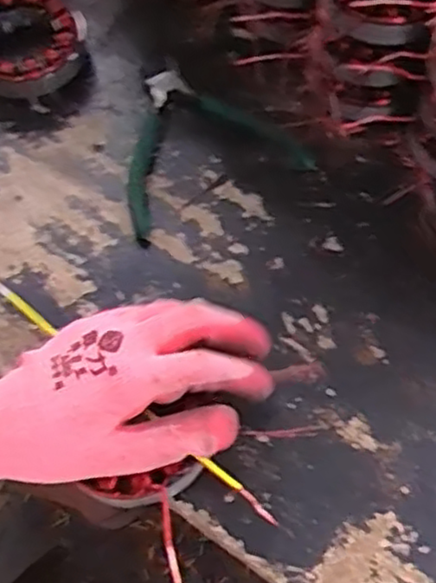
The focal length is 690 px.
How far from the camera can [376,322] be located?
0.437 meters

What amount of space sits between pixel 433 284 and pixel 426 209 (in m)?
0.052

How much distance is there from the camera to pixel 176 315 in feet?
1.192

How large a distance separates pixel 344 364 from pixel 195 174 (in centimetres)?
17.4

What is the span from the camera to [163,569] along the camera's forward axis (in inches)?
35.98

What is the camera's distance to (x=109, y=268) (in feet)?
1.533

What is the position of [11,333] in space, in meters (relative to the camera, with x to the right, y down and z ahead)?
(-0.129, 0.027, 0.450)

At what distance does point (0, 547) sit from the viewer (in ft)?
3.026

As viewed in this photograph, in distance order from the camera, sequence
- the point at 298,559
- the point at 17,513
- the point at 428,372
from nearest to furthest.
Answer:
the point at 298,559, the point at 428,372, the point at 17,513

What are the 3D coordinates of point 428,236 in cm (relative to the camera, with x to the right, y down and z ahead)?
(14.1, -3.7, 45.1)

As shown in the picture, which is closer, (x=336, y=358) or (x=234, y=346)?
(x=234, y=346)

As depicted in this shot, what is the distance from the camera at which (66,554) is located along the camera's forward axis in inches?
36.37

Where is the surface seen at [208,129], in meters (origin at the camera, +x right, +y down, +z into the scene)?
(-0.007, -0.121, 0.520)

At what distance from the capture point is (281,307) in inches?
17.64

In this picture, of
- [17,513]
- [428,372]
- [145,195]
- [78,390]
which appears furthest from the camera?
[17,513]

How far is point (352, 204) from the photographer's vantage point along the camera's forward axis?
47.4 cm

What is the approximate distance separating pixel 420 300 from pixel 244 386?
0.144 meters

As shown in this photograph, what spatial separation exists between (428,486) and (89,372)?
203 mm

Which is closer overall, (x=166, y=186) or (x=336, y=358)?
(x=336, y=358)

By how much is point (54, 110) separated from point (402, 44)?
0.260 meters

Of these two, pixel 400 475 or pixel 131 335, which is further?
pixel 400 475

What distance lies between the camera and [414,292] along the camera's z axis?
44.2 centimetres

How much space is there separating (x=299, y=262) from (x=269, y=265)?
0.020m
